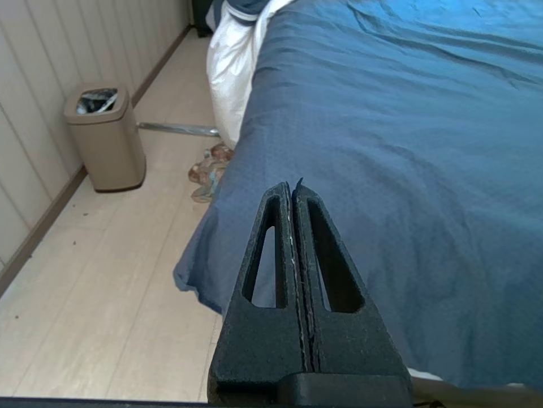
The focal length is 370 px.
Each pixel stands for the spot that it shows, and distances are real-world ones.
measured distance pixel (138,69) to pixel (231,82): 80.2 cm
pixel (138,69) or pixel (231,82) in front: pixel (231,82)
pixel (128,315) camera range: 86.2 cm
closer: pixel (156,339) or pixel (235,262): pixel (235,262)
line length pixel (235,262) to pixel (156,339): 55.2 cm
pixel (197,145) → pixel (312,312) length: 128.6 cm
